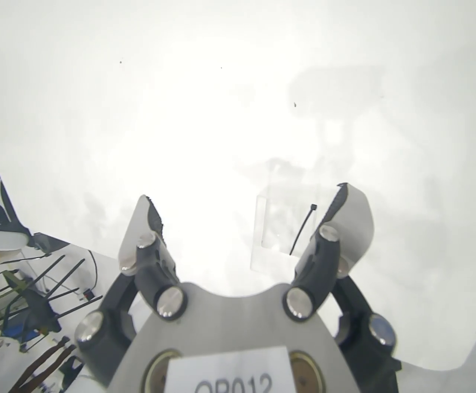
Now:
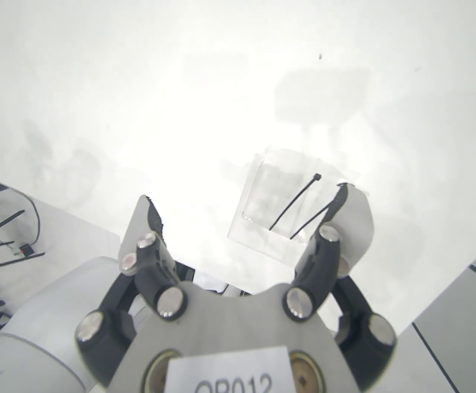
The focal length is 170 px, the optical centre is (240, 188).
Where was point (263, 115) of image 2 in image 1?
[259, 156]
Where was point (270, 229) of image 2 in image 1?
[290, 254]
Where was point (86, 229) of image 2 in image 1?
hidden
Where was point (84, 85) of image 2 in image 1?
[123, 161]
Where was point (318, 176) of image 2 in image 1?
[314, 205]
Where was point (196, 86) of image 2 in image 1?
[202, 145]
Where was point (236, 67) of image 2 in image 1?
[230, 125]
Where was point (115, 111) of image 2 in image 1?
[146, 175]
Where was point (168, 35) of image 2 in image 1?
[176, 115]
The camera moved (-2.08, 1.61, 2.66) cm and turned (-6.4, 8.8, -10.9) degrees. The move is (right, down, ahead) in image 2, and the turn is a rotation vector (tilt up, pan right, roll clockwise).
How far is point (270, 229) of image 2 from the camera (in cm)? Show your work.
Match in image 1: (290, 254)
Lens distortion: small
Corrected for the turn = (290, 254) rotated by (6.4, -8.8, 10.9) degrees = (251, 237)
Shift in x = 251 - 270 = -19 px
Pixels from centre = 251 - 240 = 11 px
Depth = (focal length × move right - pixels from centre × move ahead) / shift = (170 × (-2.08) - 11 × 2.66) / (-19) = (-353.6 - 29.26) / (-19) = -382.86 / (-19) = 20.2 cm
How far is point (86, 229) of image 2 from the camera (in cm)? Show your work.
Match in image 1: hidden, so can't triangulate
Depth by eye ≈ 170.6 cm
